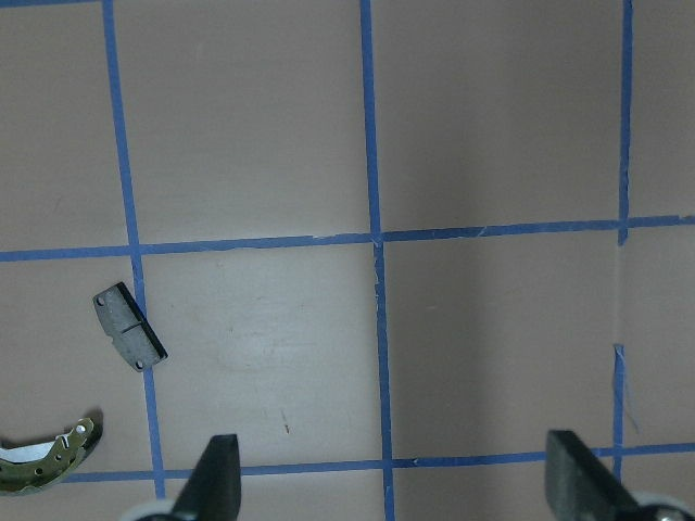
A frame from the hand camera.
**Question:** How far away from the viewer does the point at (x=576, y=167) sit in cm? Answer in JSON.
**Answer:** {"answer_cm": 48.9}

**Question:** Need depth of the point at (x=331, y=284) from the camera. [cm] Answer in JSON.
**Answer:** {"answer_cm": 50.4}

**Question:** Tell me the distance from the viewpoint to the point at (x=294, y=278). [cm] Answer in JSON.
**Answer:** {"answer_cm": 50.4}

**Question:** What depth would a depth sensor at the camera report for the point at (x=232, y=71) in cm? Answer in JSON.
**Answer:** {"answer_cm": 47.7}

